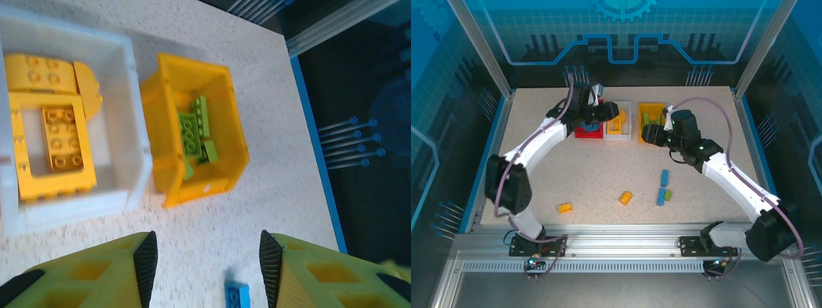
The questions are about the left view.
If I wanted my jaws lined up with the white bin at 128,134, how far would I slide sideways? 86 millimetres left
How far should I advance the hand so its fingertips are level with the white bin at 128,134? roughly 176 millimetres
